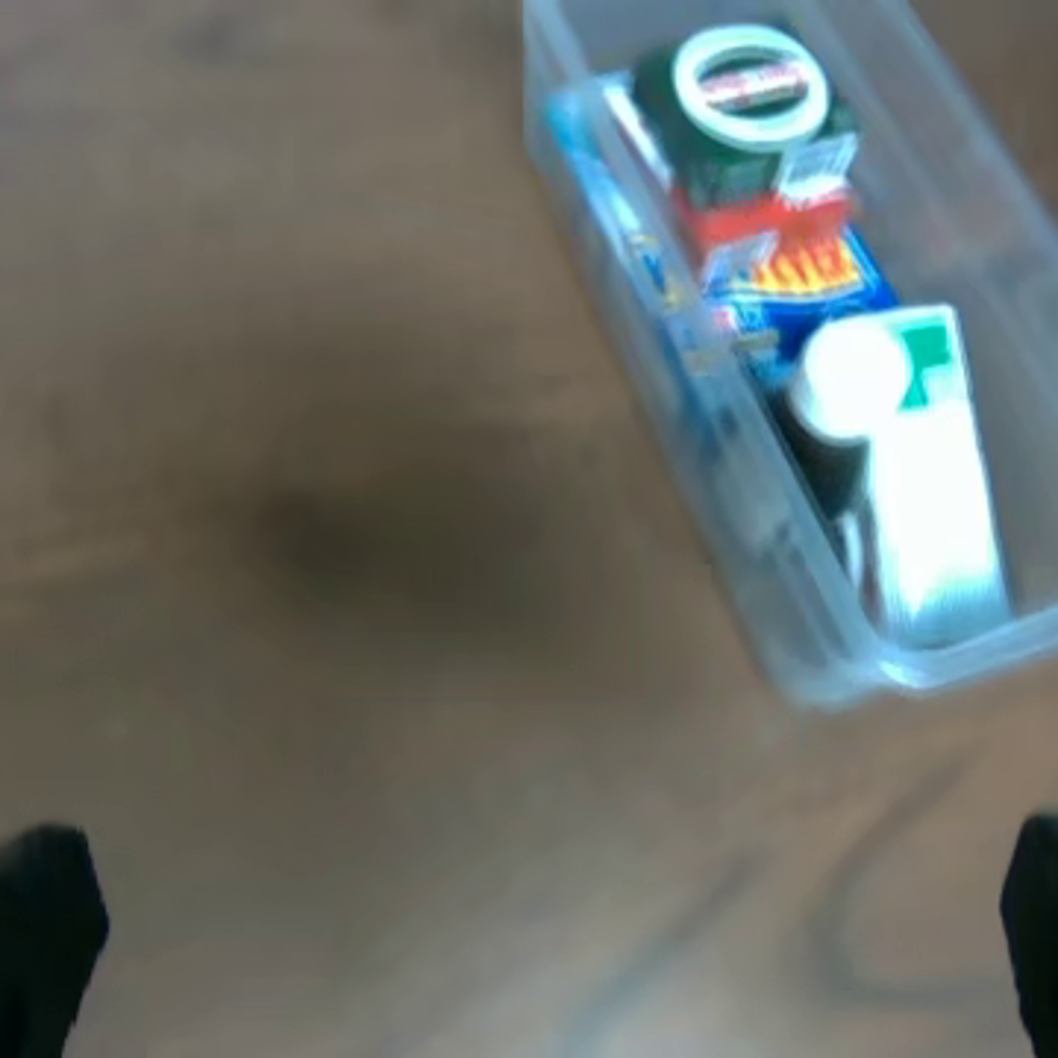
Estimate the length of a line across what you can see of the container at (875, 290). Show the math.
Real size: about 15.2 cm
Endpoints: (641, 399), (1042, 214)
Size in pixels = sqrt((1042 - 641)^2 + (399 - 214)^2) = 442 px
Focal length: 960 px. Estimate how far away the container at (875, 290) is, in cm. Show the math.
Depth = focal length * real size / size in pixels = 960 * 15.2 / 442 = 33.0 cm
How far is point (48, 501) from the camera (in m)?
0.368
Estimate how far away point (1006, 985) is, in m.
0.323
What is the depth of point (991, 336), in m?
0.354
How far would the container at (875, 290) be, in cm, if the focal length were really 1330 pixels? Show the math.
Depth = focal length * real size / size in pixels = 1330 * 15.2 / 442 = 45.7 cm
